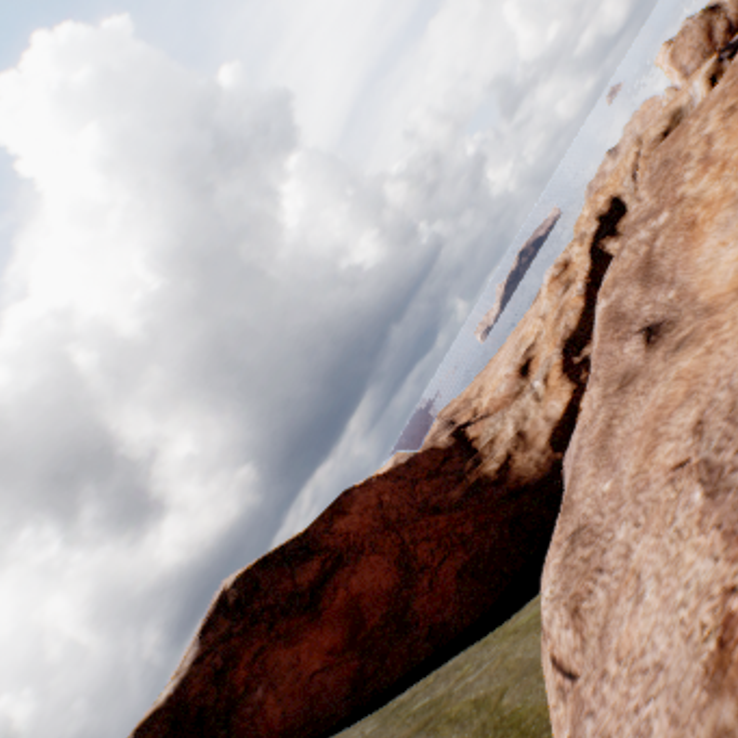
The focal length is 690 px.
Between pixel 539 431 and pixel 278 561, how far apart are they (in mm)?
12988

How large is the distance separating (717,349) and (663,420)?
156 cm

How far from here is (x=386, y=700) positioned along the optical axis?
2166 cm

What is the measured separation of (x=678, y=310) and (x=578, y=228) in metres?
32.5

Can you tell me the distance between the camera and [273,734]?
22828 mm

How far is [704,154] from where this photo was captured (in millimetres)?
21970

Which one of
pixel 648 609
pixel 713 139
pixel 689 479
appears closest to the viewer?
pixel 648 609

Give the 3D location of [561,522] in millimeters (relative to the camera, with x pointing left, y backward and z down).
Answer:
(-4237, -14618, 3298)

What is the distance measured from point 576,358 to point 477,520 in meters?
10.7

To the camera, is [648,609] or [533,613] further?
[533,613]

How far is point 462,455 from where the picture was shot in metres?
37.5

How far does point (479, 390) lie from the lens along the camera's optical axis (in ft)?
169

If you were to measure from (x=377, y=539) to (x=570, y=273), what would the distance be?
22.5 meters

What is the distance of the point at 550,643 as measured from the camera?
36.7ft

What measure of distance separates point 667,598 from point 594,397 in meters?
10.5

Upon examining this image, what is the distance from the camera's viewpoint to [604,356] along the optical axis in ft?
61.5

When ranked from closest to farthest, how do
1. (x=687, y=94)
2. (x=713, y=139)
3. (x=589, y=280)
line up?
(x=713, y=139), (x=687, y=94), (x=589, y=280)

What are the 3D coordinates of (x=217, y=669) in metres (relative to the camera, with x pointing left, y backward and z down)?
(5.02, -24.97, 10.37)

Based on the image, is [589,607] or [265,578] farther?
[265,578]

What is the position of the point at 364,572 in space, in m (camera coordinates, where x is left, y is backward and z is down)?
(-0.04, -27.25, 7.86)

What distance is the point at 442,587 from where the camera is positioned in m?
26.4

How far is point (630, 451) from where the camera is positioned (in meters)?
12.8

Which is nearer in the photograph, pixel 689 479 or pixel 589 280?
pixel 689 479
